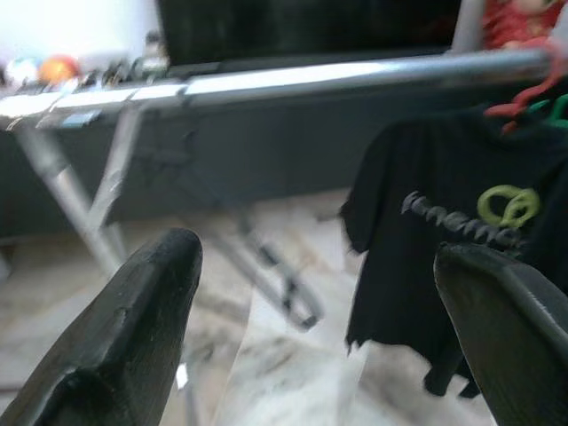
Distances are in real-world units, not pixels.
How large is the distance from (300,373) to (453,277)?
98.0cm

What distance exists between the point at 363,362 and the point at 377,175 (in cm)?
61.6

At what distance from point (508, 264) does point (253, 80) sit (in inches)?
12.34

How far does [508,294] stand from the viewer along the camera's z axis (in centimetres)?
7.2

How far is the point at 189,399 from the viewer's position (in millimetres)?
934

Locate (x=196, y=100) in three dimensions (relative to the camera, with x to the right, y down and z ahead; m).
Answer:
(-0.086, -0.108, 0.347)

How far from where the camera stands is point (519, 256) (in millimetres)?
515

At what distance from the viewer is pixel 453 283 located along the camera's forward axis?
92mm

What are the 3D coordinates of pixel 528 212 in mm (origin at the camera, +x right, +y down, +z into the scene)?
(326, -1, 487)

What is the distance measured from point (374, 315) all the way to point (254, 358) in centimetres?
41.5

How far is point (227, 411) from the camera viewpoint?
911mm

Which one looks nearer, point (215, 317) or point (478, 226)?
point (478, 226)

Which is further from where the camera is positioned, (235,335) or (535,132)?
(235,335)

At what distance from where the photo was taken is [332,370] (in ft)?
3.218

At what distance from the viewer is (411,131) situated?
543 mm

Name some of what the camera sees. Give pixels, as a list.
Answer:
- shirt (445, 237)

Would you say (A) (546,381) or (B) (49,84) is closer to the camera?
(A) (546,381)

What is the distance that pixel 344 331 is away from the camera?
3.523ft
